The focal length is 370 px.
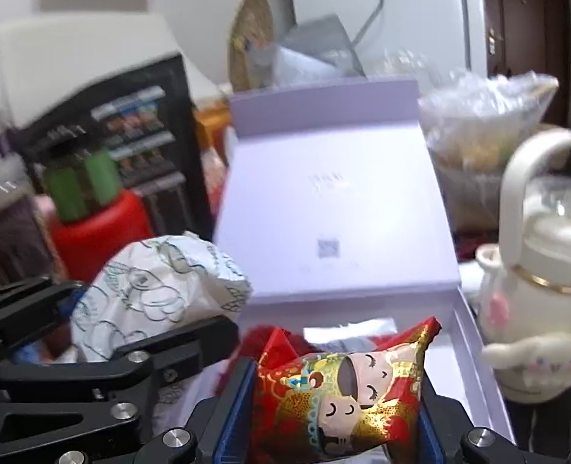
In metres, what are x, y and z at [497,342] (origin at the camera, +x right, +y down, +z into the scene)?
(0.134, 0.068, 0.199)

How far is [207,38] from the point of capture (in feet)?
2.39

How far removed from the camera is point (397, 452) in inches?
3.05

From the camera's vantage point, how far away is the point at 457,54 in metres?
0.80

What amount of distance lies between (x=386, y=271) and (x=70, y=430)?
26.9 cm

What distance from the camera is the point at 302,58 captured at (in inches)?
20.58

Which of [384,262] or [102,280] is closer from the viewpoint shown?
[102,280]

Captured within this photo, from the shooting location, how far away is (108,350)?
119 millimetres

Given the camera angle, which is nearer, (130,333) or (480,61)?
(130,333)

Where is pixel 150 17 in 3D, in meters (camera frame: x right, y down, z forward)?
(-0.261, -0.404, 0.576)

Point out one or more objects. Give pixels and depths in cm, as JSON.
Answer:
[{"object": "lavender box", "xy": [475, 339], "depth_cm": 23.5}, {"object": "red snack pouch", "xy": [343, 397], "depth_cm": 8.5}]

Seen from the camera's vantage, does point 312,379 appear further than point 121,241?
No

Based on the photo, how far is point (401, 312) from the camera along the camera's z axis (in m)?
0.30

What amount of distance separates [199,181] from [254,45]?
0.38m

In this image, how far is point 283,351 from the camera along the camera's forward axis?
4.40 inches

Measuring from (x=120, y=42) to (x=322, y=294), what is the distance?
0.53 metres

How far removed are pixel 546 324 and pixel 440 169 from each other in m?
0.27

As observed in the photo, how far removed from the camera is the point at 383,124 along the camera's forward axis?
1.355ft
